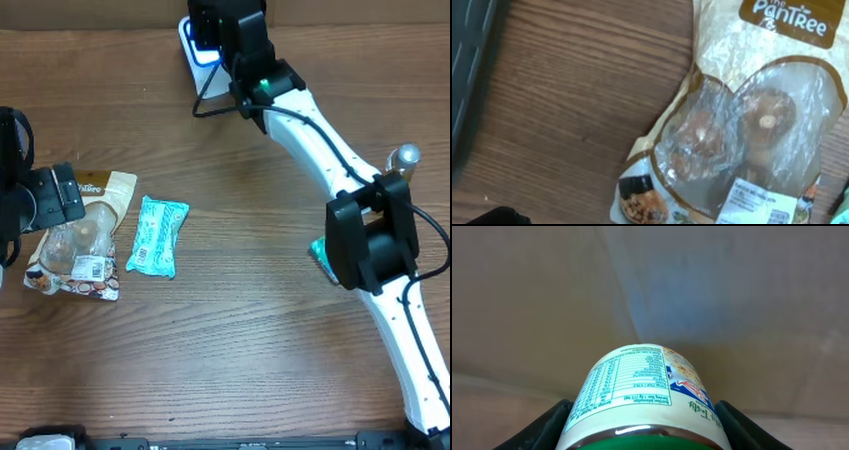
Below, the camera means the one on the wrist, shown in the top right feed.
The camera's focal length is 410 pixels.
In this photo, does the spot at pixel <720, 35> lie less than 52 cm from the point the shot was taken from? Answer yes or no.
yes

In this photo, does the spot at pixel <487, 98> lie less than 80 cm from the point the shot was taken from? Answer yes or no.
yes

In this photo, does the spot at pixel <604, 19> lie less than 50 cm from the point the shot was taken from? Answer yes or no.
yes

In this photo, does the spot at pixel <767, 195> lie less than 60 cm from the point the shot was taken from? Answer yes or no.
yes

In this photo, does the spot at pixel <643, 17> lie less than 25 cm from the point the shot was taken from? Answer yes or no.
no

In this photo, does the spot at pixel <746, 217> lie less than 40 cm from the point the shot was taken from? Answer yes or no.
yes

